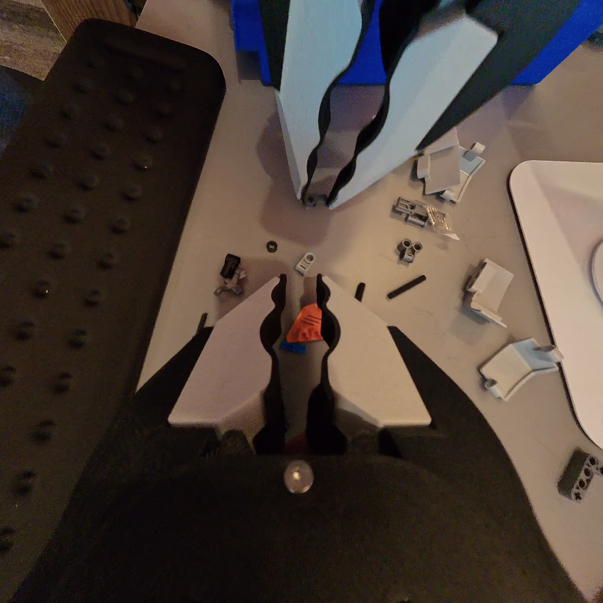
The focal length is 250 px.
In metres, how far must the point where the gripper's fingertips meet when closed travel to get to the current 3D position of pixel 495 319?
0.12

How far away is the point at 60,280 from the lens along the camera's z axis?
136 millimetres

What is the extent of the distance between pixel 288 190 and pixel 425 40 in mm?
118

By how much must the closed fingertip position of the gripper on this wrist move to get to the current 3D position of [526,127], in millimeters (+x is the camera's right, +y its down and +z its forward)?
(203, -143, 77)

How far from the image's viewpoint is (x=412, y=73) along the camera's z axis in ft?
0.29

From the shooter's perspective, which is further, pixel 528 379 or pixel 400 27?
pixel 528 379

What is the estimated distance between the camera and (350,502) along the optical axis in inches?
1.81

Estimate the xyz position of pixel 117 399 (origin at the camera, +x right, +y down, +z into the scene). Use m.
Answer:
(-0.098, 0.052, 0.135)

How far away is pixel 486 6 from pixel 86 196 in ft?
0.64

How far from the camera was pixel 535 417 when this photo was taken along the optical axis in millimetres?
165

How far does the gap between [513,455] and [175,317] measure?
228mm

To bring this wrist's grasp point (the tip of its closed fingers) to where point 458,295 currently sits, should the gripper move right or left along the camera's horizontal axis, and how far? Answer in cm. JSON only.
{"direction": "right", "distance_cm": 11.2}

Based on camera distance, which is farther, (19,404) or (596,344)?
(596,344)

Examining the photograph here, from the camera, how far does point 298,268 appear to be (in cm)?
16.9

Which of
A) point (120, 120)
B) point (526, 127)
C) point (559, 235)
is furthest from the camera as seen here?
point (526, 127)

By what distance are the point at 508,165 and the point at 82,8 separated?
2.140 ft

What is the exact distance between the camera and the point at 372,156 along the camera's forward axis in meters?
0.12

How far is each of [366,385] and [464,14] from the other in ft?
0.37

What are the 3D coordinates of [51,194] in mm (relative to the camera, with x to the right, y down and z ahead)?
(-144, -62, 146)

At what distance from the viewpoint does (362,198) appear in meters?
0.19

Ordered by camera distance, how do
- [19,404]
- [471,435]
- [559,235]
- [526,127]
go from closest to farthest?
[471,435]
[19,404]
[559,235]
[526,127]

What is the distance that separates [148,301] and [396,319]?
15.7 cm

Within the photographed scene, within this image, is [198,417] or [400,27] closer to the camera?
[198,417]

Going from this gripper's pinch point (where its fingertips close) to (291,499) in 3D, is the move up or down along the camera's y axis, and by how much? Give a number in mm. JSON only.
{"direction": "down", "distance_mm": 51}

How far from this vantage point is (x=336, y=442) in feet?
0.49

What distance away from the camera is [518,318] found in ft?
0.59

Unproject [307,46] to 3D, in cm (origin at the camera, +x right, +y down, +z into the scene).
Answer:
(0.2, -9.1, 9.0)
